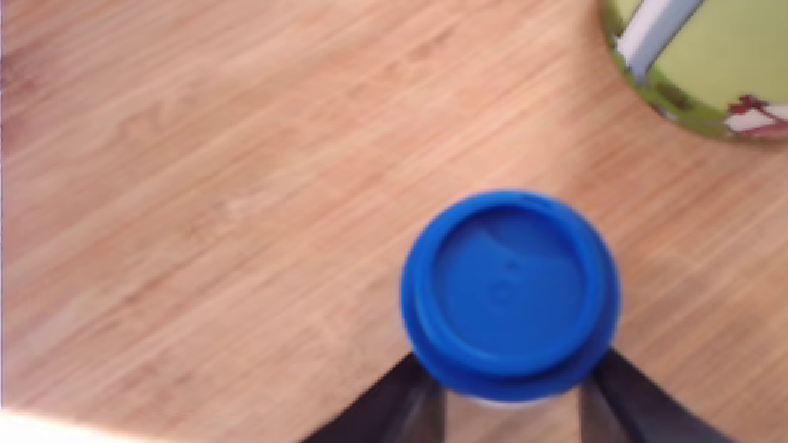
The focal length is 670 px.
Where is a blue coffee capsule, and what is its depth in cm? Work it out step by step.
Position in the image: (510, 294)
Edge pixels: (509, 191), (509, 401)
Apparent size = 401 - 191 = 210 px
Physical size ~ 3.1 cm
Distance = focal length * physical size / apparent size = 670 * 3.1 / 210 = 9.9 cm
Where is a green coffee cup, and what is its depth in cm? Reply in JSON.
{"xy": [775, 3], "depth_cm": 10.3}
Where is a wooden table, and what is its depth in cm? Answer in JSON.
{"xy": [224, 136], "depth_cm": 15.1}
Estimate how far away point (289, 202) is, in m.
0.150
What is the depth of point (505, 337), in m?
0.096
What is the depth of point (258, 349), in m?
0.143
